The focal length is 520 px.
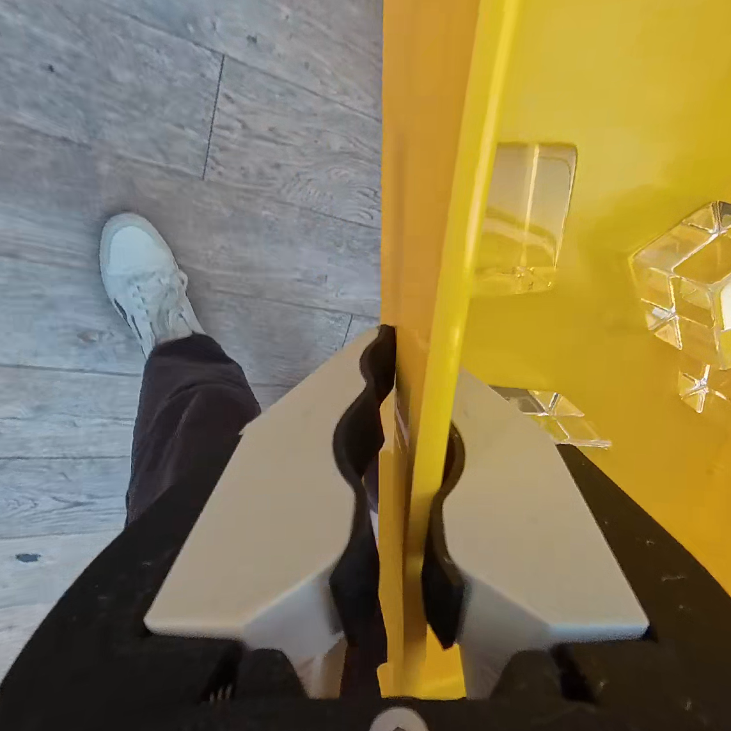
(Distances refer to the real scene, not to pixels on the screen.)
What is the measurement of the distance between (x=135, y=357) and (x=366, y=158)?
0.507 metres

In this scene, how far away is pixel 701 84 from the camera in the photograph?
0.537 ft

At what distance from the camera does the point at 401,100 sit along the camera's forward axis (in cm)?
11.1

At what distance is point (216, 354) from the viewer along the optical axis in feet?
2.442

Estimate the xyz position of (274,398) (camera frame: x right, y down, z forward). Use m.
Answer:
(-0.173, 0.068, 1.027)

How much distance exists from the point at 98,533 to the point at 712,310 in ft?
3.577

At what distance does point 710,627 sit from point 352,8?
91.7 cm

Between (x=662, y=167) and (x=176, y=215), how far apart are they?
0.763m

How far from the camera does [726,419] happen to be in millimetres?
203

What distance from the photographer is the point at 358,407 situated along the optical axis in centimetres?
10.2

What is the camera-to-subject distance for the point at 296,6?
0.760 metres

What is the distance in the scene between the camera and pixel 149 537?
0.078m

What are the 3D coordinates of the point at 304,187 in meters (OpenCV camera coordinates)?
(-0.094, -0.289, 0.874)

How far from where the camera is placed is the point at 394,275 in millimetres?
125

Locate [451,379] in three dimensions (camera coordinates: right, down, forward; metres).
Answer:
(0.015, 0.003, 0.084)

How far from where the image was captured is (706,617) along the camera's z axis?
0.199ft
